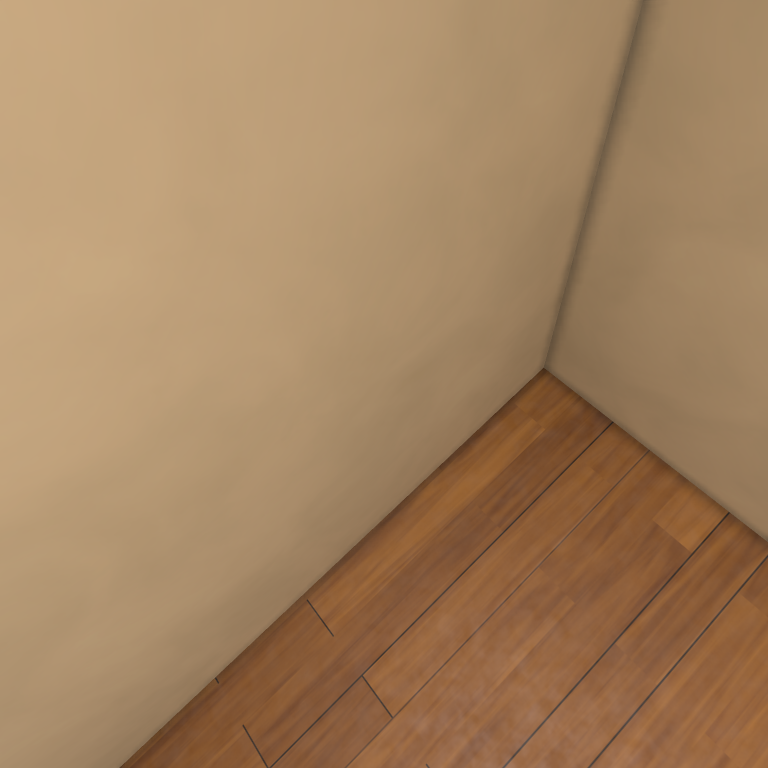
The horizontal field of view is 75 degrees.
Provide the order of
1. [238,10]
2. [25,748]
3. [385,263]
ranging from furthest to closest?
[25,748]
[385,263]
[238,10]

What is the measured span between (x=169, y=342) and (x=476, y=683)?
1.265 metres

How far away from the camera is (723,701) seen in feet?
4.040

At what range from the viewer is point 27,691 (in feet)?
2.573

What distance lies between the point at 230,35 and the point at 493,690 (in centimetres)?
149.0

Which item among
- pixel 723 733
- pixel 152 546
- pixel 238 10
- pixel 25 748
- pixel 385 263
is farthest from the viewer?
pixel 723 733

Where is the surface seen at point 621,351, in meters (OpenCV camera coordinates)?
(0.617, -0.084, 1.290)

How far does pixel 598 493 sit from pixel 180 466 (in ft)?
4.097

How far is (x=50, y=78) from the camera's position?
12.43 inches

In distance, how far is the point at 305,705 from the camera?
137.5 cm

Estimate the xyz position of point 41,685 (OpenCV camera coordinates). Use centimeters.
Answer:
(-55.3, 48.7, 80.1)

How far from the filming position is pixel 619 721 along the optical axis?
1248 millimetres

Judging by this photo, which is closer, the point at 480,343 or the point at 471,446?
the point at 480,343

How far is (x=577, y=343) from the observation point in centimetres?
142.6

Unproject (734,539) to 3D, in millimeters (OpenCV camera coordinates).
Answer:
(974, 432, 1379)

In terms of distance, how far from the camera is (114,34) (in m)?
0.323

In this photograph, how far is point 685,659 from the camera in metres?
1.280

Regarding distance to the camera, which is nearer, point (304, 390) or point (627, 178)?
point (304, 390)

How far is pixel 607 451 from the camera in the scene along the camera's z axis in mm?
1538

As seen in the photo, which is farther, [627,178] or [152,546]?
[627,178]

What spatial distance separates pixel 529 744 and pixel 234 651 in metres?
0.821

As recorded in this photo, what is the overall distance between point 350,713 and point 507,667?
444 millimetres

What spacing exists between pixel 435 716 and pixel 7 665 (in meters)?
1.028
